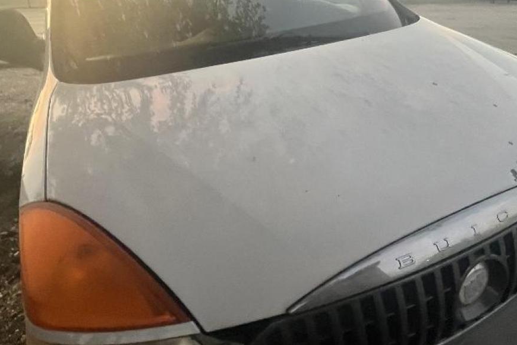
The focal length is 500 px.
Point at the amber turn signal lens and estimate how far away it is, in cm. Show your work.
Position in the image: (84, 276)
Edge pixels: (19, 235), (187, 320)
Size in pixels = √((187 − 19)² + (320 − 235)²) = 188 px
True size ≈ 37.9 cm
Depth = focal length × true size ÷ size in pixels = 500 × 37.9 ÷ 188 = 100.8 cm
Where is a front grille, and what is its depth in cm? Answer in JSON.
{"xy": [400, 307], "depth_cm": 103.8}
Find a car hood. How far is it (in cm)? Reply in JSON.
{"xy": [303, 161], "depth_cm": 116.2}
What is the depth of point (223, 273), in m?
0.989
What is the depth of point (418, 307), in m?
1.057
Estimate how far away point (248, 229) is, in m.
1.038
